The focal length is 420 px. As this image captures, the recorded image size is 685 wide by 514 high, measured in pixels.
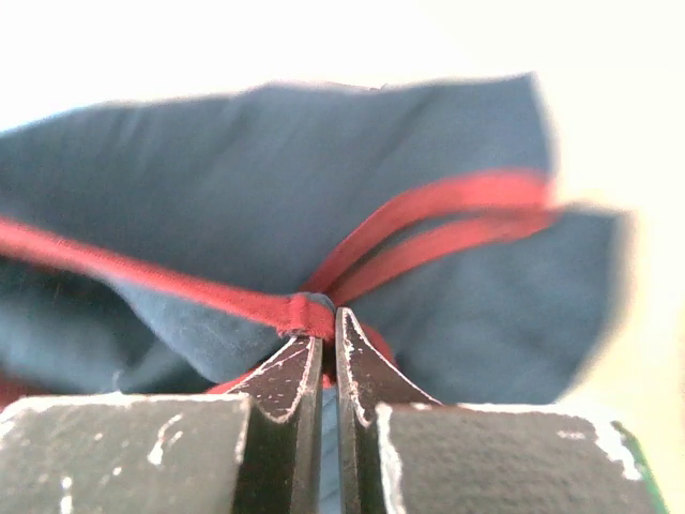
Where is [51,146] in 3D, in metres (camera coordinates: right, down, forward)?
(-0.171, -0.067, 0.244)

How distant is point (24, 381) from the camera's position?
8.92 inches

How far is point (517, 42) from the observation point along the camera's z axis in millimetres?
263

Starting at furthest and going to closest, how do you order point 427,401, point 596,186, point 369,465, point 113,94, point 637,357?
point 113,94, point 596,186, point 637,357, point 427,401, point 369,465

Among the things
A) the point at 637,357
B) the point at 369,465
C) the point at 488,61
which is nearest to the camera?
the point at 369,465

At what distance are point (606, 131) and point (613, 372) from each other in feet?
0.442

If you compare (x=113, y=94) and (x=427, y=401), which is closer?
(x=427, y=401)

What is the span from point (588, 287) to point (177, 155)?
0.792 feet

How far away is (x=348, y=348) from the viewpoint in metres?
0.103

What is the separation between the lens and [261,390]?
3.09 inches

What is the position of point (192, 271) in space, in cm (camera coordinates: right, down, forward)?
(-8.7, 0.6, 24.1)

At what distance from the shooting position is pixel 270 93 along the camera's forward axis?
25.9 centimetres

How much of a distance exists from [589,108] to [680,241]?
0.293ft

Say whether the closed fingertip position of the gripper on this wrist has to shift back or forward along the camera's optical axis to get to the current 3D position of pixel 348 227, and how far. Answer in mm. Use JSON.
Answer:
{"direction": "forward", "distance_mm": 89}

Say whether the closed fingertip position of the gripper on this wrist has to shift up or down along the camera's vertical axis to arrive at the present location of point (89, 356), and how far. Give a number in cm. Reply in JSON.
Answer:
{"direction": "down", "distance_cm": 3.2}

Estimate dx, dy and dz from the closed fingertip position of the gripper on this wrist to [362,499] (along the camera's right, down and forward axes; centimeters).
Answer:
(0.6, 1.2, -9.4)

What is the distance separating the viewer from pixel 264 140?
248mm

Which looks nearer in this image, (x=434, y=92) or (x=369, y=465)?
(x=369, y=465)

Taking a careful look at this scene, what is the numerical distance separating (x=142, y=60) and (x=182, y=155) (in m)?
0.175

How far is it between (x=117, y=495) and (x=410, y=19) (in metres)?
0.321

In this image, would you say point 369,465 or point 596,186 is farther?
point 596,186

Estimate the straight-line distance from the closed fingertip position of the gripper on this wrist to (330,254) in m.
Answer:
0.091

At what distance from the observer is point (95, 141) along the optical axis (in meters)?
0.247

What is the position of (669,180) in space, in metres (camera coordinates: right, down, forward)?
(0.177, -0.043, 0.225)

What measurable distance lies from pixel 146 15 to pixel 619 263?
41.4 centimetres

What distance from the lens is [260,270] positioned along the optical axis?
0.772 feet

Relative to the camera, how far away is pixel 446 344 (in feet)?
0.737
